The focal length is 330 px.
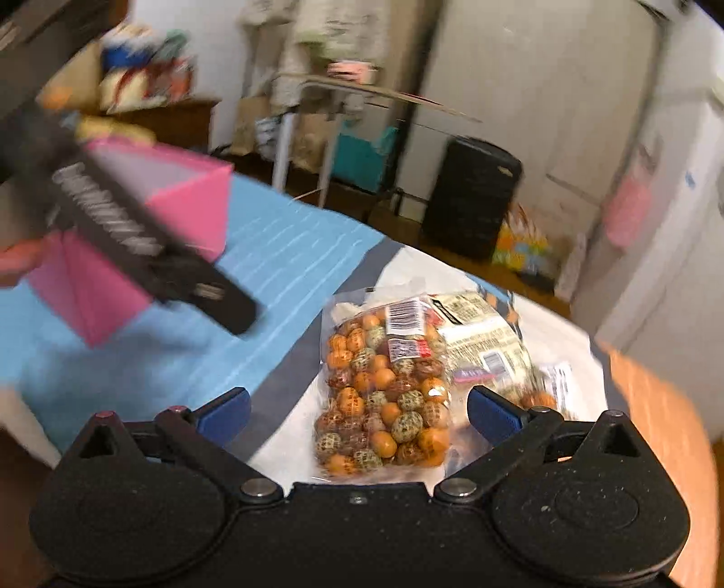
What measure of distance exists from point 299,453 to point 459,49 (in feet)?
5.512

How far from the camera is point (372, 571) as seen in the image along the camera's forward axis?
3.9 cm

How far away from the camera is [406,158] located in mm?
1554

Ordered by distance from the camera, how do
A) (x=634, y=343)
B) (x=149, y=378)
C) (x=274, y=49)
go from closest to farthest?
(x=149, y=378) → (x=634, y=343) → (x=274, y=49)

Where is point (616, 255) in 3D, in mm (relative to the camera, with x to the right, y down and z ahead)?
(1051, -235, 1064)

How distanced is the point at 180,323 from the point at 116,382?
8.8 cm

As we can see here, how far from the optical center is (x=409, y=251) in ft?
1.625

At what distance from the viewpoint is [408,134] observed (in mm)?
1483

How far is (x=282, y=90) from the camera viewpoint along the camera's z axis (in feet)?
3.798

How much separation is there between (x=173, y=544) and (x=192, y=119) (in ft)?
4.624

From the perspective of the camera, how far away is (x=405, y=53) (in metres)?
1.323

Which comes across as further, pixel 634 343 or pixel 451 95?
pixel 451 95

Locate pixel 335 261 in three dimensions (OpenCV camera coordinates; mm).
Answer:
(-29, -66, 424)

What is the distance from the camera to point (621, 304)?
94.9 centimetres

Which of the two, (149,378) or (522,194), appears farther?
(522,194)

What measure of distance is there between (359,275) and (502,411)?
324 millimetres

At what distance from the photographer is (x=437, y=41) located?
114.1 centimetres

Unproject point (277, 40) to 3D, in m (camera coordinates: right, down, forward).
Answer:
(-0.474, -1.607, 1.454)

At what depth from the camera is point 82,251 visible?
17.3 cm

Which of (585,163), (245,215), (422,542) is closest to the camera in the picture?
(422,542)

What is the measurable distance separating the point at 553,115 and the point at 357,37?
968 millimetres

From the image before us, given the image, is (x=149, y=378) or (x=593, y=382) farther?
(x=593, y=382)

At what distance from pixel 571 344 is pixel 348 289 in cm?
31.2
